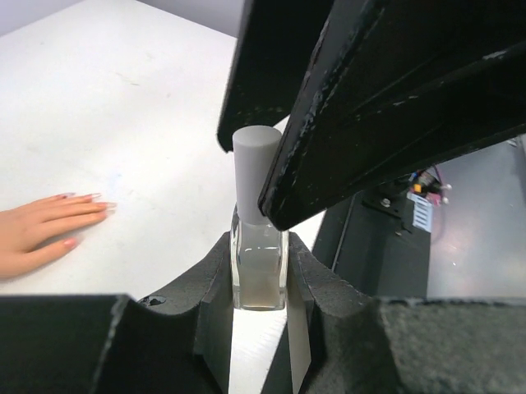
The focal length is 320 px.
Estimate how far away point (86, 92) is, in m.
0.567
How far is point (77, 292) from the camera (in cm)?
36.6
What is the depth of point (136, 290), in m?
0.379
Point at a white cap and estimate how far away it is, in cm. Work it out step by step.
Location: (256, 143)
Edges: (256, 125), (256, 224)
Size in pixels = 224 - 125 = 99 px
Real size ≈ 3.4 cm
Distance = focal length · real size / size in pixels = 320 · 3.4 / 99 = 11.0 cm
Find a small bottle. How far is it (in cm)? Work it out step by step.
Location: (258, 246)
Edges: (259, 125), (259, 309)
Size in pixels = 309 - 125 = 184 px
Real size ≈ 6.9 cm
Distance = focal length · real size / size in pixels = 320 · 6.9 / 184 = 12.0 cm
